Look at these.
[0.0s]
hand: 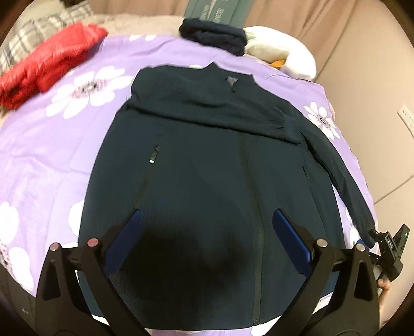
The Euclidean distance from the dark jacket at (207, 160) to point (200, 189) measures 58 mm.
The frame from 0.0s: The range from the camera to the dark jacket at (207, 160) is 273 mm.
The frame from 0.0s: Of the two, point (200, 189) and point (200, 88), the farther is point (200, 88).
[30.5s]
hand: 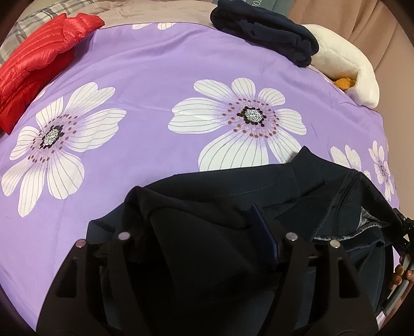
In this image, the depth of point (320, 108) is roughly 341 mm.
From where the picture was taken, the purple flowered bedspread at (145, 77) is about 251 mm away.
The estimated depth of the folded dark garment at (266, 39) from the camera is 291 mm.
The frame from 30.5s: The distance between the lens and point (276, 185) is 160 mm.
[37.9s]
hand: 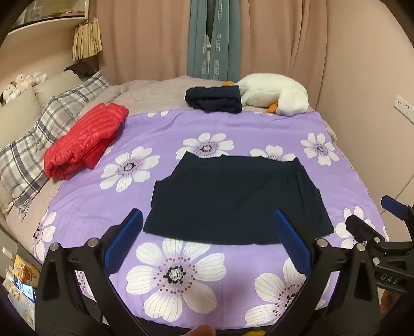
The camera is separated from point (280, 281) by 280 mm.
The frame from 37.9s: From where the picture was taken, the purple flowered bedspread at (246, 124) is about 807 mm away.
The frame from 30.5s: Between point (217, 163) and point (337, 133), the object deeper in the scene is point (337, 133).
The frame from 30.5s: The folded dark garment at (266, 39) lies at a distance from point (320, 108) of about 239 mm.
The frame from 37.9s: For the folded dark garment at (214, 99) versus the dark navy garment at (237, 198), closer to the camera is the dark navy garment.
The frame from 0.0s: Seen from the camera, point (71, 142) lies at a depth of 224 mm.
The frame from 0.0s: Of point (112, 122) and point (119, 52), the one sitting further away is point (119, 52).
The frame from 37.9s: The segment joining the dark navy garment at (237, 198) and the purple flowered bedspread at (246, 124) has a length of 475 mm.
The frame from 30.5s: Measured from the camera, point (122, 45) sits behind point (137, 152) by 102 mm.
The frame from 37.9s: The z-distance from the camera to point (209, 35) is 1075 mm.
